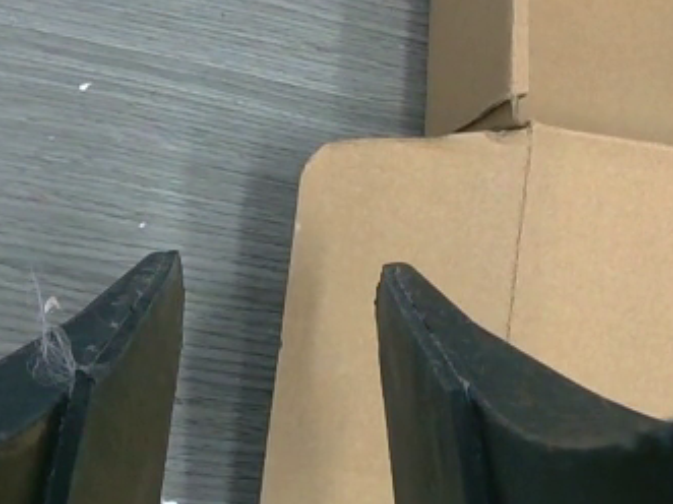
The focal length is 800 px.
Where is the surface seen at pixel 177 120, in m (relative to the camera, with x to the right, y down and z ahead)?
(-0.048, -0.040, 0.237)

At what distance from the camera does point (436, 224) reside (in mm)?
197

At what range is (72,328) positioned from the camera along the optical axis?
106mm

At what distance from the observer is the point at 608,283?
0.209 m

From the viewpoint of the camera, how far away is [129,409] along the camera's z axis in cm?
10.2

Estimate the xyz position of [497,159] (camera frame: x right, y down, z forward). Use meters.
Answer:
(0.040, -0.024, 0.203)

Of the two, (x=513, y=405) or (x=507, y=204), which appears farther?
(x=507, y=204)

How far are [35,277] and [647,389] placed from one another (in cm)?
16.6

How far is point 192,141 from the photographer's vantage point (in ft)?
0.780

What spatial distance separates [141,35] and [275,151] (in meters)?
0.055

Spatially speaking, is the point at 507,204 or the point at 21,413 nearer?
the point at 21,413

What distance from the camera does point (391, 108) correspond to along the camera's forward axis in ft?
0.849

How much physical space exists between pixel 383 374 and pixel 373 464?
2.27 inches

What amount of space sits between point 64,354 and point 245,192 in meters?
0.149

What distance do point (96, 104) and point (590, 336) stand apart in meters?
0.152

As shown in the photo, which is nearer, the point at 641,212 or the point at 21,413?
the point at 21,413

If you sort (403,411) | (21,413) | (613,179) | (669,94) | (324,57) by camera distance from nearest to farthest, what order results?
(21,413)
(403,411)
(613,179)
(324,57)
(669,94)

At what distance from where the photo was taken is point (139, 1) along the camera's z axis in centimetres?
23.9

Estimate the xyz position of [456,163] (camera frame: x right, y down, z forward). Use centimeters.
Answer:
(3.0, -2.2, 20.1)

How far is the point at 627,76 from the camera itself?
0.287 m

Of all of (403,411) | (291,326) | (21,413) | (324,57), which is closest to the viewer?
(21,413)

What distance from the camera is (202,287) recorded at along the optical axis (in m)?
0.233

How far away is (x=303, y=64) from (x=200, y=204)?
5.7cm
